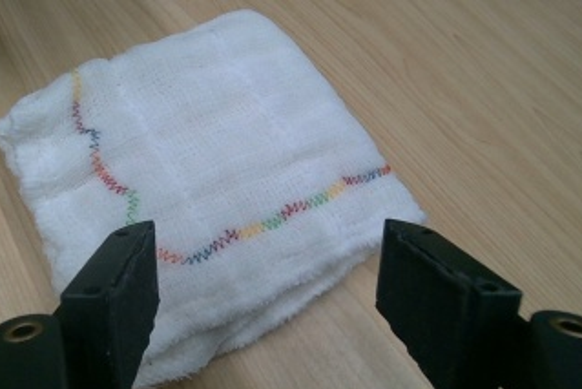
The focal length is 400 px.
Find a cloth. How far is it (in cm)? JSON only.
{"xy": [196, 134], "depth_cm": 16.0}
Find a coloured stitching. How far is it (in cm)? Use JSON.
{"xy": [316, 199], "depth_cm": 16.0}
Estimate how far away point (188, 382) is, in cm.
14.1
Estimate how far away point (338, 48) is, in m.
0.251
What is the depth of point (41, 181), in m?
0.145
